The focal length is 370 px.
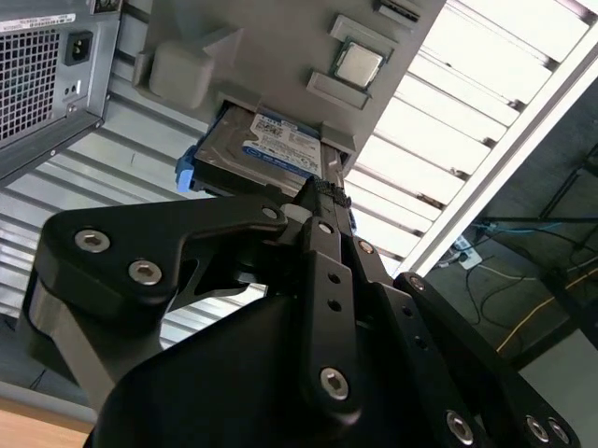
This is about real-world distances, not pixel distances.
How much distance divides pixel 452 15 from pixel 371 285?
0.30 meters

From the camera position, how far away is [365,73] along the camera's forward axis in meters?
0.32

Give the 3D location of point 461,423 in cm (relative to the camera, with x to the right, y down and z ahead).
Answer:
(2.9, 3.6, 6.6)

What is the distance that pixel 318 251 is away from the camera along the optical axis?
0.11 meters

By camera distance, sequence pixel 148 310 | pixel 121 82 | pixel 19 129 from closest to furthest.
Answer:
pixel 148 310
pixel 19 129
pixel 121 82

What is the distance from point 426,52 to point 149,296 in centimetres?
33.2

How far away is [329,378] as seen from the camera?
0.07 meters

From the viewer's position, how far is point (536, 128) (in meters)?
0.35

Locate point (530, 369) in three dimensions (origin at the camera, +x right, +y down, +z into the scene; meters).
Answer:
(1.074, 0.678, 1.688)

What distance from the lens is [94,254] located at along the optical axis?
7.0cm

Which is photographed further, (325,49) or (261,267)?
(325,49)

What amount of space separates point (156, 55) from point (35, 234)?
364 millimetres

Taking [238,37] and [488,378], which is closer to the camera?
[488,378]

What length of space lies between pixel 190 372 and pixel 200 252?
3.8 cm

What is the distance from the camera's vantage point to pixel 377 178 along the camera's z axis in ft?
1.27

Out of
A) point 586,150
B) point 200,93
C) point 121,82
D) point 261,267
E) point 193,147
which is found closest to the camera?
point 261,267

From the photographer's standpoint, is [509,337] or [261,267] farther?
[509,337]

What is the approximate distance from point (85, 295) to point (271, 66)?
0.30 meters

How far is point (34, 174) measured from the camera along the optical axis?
401 millimetres

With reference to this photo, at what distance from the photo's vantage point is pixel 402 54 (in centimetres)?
31.3

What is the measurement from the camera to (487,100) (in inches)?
13.39

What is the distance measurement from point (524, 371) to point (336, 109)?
1892 millimetres

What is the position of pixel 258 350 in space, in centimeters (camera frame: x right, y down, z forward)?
(-0.8, 2.5, 7.2)
